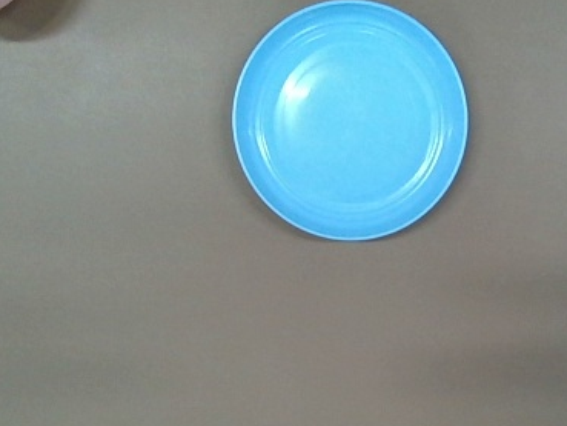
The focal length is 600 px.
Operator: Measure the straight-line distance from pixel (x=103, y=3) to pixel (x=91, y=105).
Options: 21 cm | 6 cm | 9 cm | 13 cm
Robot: 9 cm
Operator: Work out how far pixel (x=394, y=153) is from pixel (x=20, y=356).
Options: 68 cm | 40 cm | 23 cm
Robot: 40 cm
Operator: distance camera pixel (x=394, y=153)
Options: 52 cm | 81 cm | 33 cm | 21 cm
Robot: 52 cm
